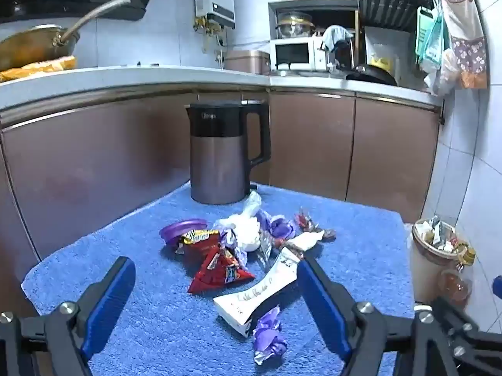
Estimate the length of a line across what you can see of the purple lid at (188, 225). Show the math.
Actual size ≈ 7.7 cm
Edges: (161, 237), (204, 219)
Size in pixels = sqrt((204 - 161)^2 + (237 - 219)^2) = 47 px
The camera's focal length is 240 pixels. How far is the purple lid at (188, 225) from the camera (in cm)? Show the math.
Depth = focal length * actual size / size in pixels = 240 * 7.7 / 47 = 39.3 cm
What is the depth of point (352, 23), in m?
1.231
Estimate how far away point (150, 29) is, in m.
1.074
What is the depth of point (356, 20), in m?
1.036
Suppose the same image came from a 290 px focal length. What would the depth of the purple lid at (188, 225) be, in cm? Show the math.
Depth = focal length * actual size / size in pixels = 290 * 7.7 / 47 = 47.5 cm
